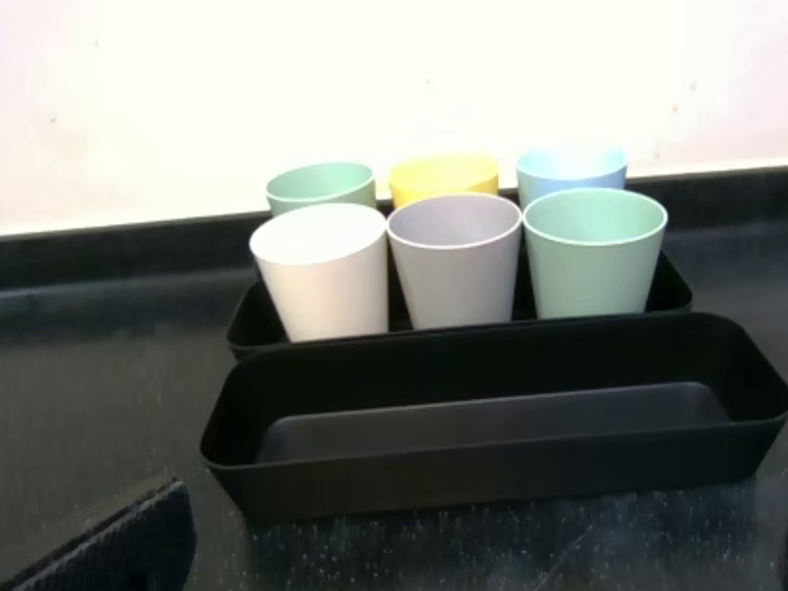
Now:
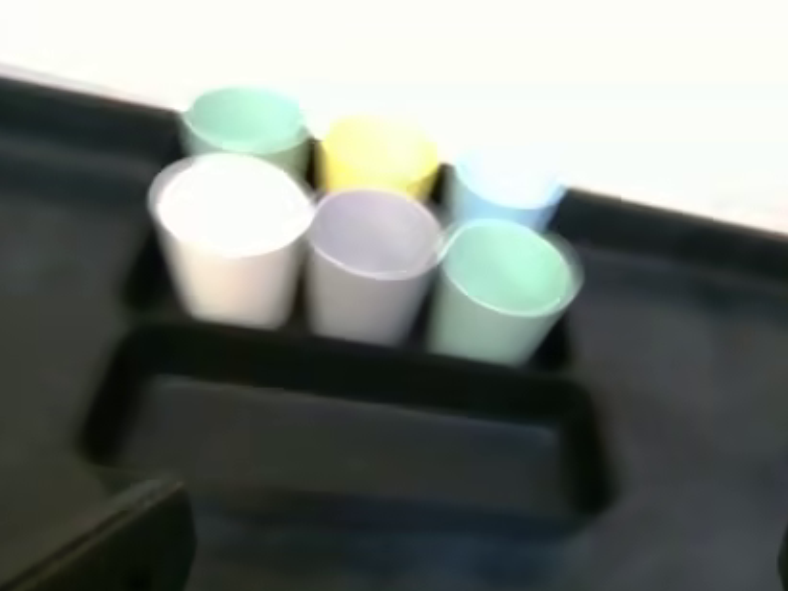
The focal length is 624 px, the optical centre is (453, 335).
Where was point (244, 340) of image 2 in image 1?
[349, 345]
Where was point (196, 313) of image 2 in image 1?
[301, 339]
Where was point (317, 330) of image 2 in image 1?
[421, 338]
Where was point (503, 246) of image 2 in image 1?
[582, 201]
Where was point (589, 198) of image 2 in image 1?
[656, 179]
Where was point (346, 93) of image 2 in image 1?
[401, 147]
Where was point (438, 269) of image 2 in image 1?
[522, 229]
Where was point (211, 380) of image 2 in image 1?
[328, 407]
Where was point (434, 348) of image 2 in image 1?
[543, 316]
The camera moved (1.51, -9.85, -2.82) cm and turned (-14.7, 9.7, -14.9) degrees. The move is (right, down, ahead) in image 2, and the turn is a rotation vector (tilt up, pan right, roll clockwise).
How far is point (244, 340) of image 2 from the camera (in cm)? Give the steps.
Same point in image 1: (349, 345)
Lens distortion: small
Without the rotation = (349, 345) rotated by (14.7, -9.7, 14.9) degrees = (254, 136)
Parallax in y = 136 - 340 = -204 px
Pixels from centre = 136 - 335 = -199 px
Depth = (focal length · move down - pixels from centre · move ahead) / parallax = (624 · (-9.85) - (-199) · (-2.82)) / (-204) = (-6146.4 - 561.18) / (-204) = -6707.58 / (-204) = 32.9 cm
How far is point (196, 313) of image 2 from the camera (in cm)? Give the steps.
Same point in image 1: (301, 339)
Lens distortion: small
Without the rotation = (301, 339) rotated by (14.7, -9.7, 14.9) degrees = (201, 114)
Parallax in y = 114 - 313 = -199 px
Pixels from centre = 114 - 335 = -221 px
Depth = (focal length · move down - pixels from centre · move ahead) / parallax = (624 · (-9.85) - (-221) · (-2.82)) / (-199) = (-6146.4 - 623.22) / (-199) = -6769.62 / (-199) = 34.0 cm
